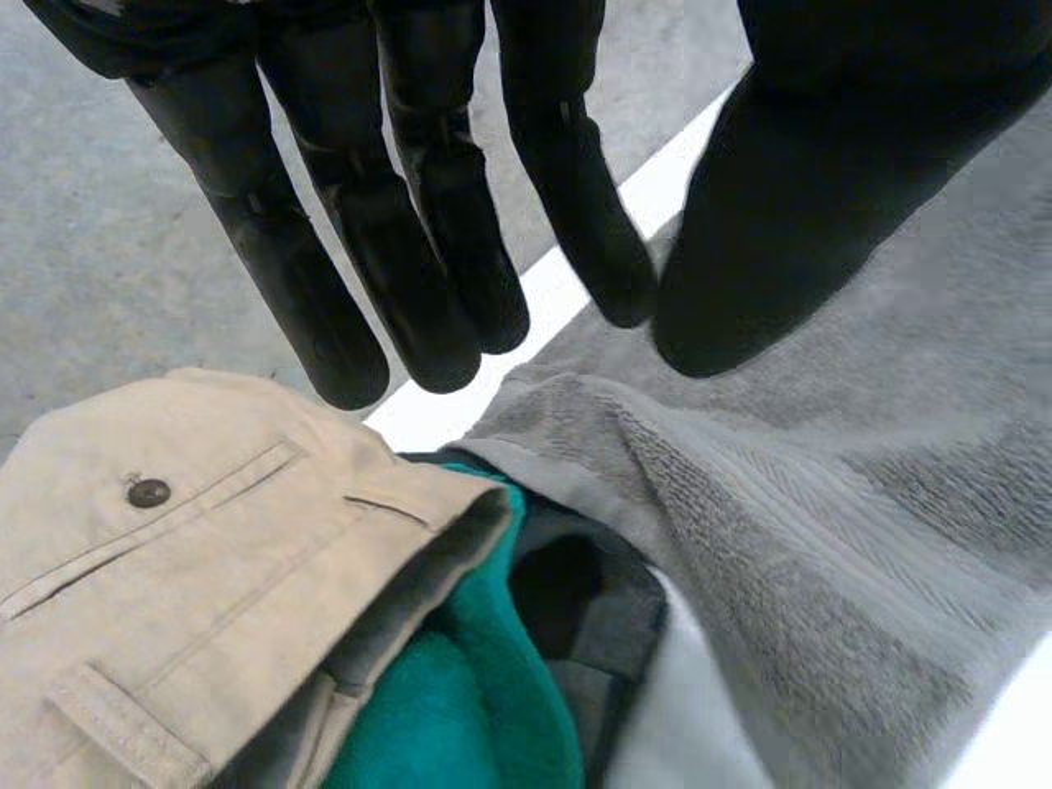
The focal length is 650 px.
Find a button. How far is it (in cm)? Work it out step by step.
Pixel: (150, 490)
Edges: (127, 493), (170, 493)
Size in the image = 170 - 127 = 43 px
True size ≈ 1.7 cm
Depth = focal length × true size / size in the image = 650 × 1.7 / 43 = 25.7 cm
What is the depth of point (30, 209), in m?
0.529
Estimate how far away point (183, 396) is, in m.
0.318
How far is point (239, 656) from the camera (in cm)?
21.1
